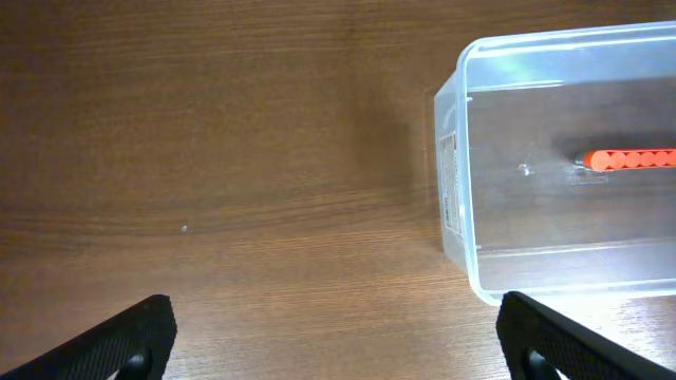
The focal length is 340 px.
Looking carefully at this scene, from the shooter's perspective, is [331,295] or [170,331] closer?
[170,331]

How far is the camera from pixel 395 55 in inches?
12.93

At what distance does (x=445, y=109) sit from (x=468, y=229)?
0.341 feet

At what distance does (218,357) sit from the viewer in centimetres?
33.5

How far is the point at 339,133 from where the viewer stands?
33.0 centimetres

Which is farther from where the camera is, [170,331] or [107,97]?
[107,97]

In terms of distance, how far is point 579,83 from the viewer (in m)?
0.33

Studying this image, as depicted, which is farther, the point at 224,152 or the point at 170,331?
the point at 224,152

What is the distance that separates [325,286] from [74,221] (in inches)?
9.94

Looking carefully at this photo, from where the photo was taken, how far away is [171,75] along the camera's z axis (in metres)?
0.33

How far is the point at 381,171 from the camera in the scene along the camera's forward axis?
1.086 ft

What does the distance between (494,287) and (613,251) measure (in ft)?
0.40

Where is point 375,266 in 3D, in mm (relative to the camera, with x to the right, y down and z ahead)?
(35, 73, 333)

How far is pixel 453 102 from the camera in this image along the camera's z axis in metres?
0.25

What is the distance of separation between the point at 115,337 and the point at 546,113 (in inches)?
14.74

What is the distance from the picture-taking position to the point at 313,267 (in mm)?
333

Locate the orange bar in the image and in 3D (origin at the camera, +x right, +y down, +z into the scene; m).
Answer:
(632, 159), at (0.264, -0.028, 0.306)

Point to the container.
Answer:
(454,201)

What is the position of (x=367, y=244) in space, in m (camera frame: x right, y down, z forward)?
(0.027, 0.052, 0.333)
